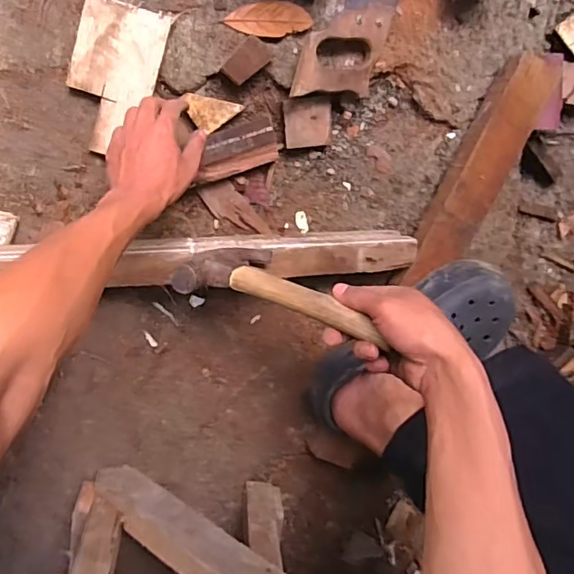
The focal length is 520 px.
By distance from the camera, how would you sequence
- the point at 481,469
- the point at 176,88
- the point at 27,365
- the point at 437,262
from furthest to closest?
the point at 437,262 > the point at 176,88 > the point at 481,469 > the point at 27,365

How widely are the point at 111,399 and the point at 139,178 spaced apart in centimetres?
35.3

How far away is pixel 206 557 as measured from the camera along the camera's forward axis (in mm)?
604

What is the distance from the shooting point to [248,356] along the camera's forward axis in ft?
2.320

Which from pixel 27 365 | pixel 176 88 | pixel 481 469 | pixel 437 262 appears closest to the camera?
pixel 27 365

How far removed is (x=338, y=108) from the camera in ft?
2.104

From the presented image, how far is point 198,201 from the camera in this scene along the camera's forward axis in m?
0.657

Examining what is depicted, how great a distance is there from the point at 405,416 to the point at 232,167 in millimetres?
339

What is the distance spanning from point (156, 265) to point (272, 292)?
16.7cm

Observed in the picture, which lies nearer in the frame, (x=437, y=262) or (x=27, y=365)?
(x=27, y=365)

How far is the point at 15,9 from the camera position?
0.534 metres

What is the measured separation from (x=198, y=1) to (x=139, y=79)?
119mm

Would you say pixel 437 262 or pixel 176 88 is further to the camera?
pixel 437 262

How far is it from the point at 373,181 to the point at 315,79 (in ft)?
0.539

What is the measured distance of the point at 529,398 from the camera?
511 mm

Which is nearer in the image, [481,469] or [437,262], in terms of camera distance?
[481,469]

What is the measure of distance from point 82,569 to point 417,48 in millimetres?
710

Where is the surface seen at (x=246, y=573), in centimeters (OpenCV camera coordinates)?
(-4.8, 29.1, 58.7)

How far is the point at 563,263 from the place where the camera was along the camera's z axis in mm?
746

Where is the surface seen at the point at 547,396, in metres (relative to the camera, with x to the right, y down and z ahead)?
(0.234, 0.092, 0.512)

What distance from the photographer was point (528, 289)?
0.742 m

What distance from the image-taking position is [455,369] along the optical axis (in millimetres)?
414

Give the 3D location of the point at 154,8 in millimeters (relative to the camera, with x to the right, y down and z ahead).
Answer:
(-158, -334, 560)
